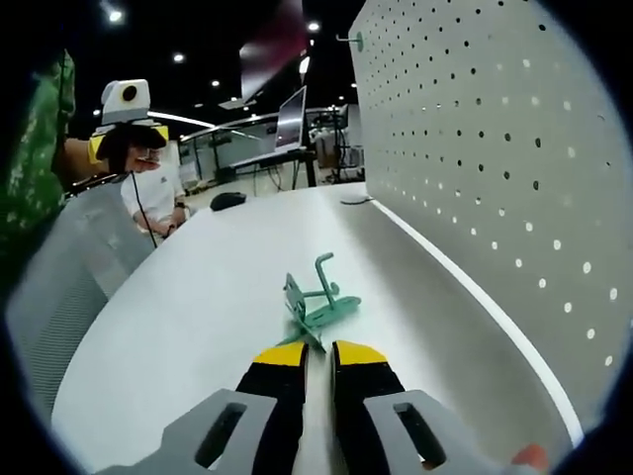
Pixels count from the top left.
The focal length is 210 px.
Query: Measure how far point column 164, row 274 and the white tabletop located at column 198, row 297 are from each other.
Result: 9.7 centimeters
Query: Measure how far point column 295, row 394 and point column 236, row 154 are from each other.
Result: 601.8 centimeters
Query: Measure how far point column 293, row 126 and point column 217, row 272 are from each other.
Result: 70.1 centimeters
